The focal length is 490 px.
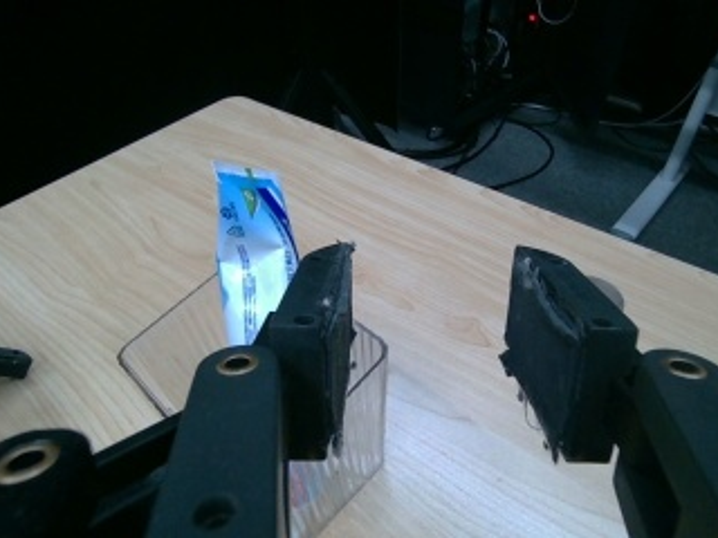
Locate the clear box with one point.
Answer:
(173, 337)

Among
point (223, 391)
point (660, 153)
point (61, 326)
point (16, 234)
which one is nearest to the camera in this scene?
point (223, 391)

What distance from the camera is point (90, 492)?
61mm

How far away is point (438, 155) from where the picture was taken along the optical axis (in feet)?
5.512

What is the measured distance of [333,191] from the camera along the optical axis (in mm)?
512

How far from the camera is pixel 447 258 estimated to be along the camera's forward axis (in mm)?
426

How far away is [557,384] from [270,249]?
18.4cm

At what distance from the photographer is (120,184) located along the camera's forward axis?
551mm

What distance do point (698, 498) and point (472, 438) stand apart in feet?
0.902

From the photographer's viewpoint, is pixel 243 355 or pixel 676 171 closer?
pixel 243 355

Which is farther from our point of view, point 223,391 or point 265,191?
point 265,191

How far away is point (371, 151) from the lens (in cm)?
56.0

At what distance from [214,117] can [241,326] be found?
1.542ft

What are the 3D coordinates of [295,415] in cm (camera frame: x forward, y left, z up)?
(7.9, 1.0, -2.4)

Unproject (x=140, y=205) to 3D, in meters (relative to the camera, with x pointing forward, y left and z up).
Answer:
(0.521, 0.226, 0.066)

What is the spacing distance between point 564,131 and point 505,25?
0.429 m

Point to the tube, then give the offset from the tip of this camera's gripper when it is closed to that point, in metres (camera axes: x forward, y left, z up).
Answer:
(245,256), offset (0.137, 0.073, 0.013)

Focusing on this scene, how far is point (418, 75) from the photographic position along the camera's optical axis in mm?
1584

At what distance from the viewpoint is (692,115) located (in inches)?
51.62
